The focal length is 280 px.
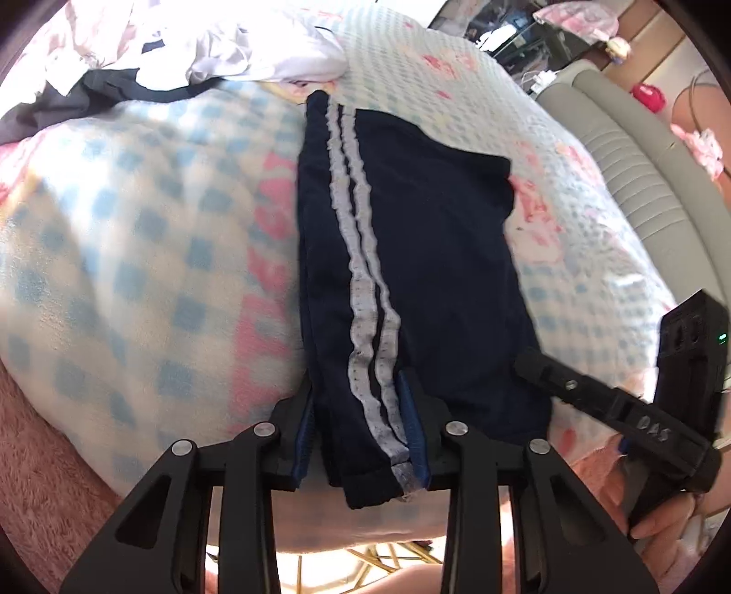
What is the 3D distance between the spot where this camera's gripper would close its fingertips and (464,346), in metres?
0.06

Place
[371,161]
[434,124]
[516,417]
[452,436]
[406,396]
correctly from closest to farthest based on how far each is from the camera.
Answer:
[452,436], [406,396], [516,417], [371,161], [434,124]

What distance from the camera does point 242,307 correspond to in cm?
11.6

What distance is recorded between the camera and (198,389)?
0.09 meters

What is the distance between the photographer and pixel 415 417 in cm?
8.5

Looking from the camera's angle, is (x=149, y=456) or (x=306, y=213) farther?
(x=306, y=213)

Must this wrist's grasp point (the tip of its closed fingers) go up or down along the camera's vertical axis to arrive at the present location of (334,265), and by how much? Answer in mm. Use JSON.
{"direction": "up", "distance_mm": 51}

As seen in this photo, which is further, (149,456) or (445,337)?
(445,337)

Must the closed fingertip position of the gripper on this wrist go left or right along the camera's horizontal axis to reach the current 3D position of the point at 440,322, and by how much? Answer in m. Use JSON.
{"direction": "right", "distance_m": 0.042}

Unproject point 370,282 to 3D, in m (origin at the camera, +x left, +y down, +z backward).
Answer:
(-0.005, -0.010, -0.126)

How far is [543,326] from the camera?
0.20 metres

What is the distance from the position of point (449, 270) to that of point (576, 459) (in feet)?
0.79

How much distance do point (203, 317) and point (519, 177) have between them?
18.17 inches

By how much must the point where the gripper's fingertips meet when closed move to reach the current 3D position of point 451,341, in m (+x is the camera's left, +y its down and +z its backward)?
(-0.047, -0.016, -0.007)

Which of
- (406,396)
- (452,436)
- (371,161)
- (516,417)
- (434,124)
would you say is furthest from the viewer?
(434,124)

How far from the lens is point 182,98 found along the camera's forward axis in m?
0.14

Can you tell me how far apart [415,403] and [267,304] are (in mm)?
76

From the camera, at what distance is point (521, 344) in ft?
0.52

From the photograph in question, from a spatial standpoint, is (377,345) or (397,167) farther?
(397,167)

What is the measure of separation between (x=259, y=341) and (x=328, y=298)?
0.04 meters

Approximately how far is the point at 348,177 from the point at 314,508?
180mm

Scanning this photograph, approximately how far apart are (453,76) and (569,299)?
0.73m

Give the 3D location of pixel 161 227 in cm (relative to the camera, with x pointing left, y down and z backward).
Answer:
(9.1, -3.5, -10.4)

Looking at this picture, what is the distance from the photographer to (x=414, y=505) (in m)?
0.13

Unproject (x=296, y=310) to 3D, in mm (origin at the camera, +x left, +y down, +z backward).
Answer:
(29, 3, -128)

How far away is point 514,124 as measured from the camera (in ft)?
1.84

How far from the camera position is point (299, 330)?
0.409 feet
